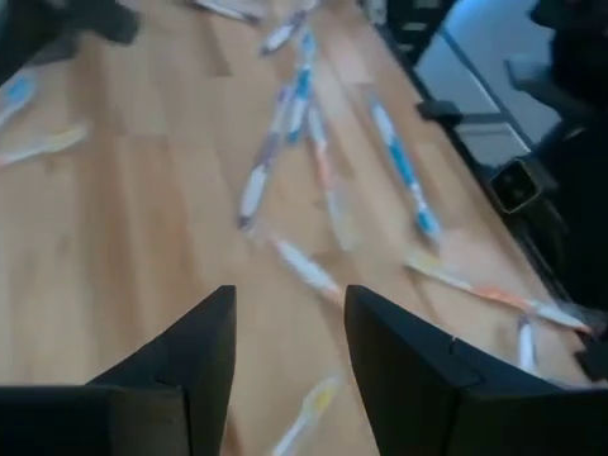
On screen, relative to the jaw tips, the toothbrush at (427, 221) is higher.
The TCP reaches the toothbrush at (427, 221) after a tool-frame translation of 146 mm to the right, 66 mm down and 267 mm forward.
